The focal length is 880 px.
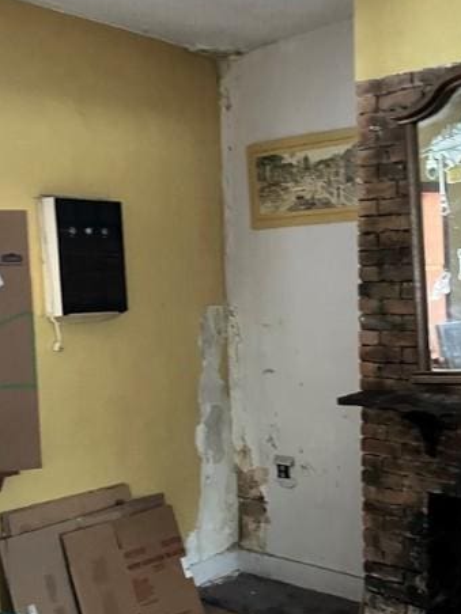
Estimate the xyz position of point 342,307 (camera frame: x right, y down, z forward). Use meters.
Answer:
(0.47, 0.00, 3.73)

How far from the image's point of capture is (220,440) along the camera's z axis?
163 inches

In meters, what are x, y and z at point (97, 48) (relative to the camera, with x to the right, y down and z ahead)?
(-0.53, -1.03, 3.65)

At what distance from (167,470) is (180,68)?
1775 mm

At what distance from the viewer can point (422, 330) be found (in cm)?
295

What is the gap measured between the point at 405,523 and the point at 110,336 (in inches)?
56.1

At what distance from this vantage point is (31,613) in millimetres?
3224

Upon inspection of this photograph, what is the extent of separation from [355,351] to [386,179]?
2.78 ft

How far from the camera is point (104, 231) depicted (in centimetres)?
355

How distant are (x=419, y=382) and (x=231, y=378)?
1354mm

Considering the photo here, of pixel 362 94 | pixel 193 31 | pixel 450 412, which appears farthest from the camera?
pixel 193 31

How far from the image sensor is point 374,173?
3.15 m

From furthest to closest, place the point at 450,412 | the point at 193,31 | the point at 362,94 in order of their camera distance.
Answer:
the point at 193,31 > the point at 362,94 > the point at 450,412

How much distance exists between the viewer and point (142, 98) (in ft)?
12.5

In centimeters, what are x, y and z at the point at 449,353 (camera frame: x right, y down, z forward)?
(73, 16, 290)

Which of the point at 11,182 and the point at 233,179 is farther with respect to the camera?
the point at 233,179

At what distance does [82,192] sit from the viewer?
3590mm

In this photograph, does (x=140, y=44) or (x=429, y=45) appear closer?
(x=429, y=45)

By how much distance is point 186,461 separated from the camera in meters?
3.97

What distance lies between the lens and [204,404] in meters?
4.06

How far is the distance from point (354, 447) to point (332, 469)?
0.53ft

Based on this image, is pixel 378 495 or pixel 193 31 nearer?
pixel 378 495

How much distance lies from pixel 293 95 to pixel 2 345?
165 centimetres
